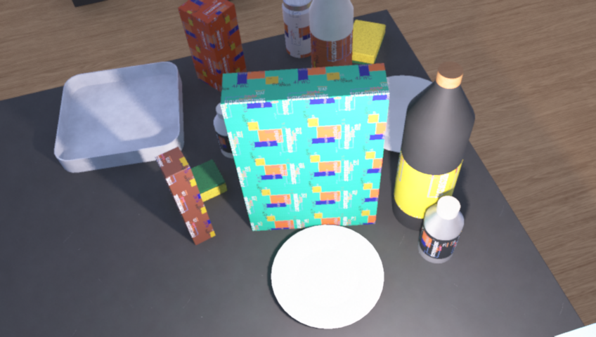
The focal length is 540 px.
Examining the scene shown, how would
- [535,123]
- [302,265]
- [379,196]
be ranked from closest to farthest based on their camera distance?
[302,265], [379,196], [535,123]

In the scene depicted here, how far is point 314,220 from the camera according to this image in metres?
0.868

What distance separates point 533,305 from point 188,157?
61.9cm

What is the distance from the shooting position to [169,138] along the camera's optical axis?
1.013 meters

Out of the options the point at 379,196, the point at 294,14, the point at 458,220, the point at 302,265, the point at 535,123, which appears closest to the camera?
the point at 458,220

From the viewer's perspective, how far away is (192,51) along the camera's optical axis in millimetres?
1043

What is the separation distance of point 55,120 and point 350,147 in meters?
0.650

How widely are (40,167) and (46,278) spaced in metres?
0.234

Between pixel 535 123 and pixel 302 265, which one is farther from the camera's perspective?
pixel 535 123

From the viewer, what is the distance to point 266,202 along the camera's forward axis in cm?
82.0

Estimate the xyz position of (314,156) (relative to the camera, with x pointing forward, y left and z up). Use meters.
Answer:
(0.732, -0.022, 0.016)

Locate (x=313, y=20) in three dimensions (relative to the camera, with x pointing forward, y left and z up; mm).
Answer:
(912, -25, 251)

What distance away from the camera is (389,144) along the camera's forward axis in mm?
960

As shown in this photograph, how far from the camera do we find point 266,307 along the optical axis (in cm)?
81.0

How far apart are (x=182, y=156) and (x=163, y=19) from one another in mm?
2115

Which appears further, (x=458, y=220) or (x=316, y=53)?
(x=316, y=53)

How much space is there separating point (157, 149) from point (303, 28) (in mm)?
367

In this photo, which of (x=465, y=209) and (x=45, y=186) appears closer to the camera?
(x=465, y=209)

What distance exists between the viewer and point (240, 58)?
3.465ft

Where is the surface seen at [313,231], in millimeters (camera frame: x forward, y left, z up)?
(865, -24, -101)

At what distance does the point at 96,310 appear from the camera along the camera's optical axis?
82.2 centimetres

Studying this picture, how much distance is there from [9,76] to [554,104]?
7.852 feet

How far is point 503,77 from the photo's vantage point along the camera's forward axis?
2.302m
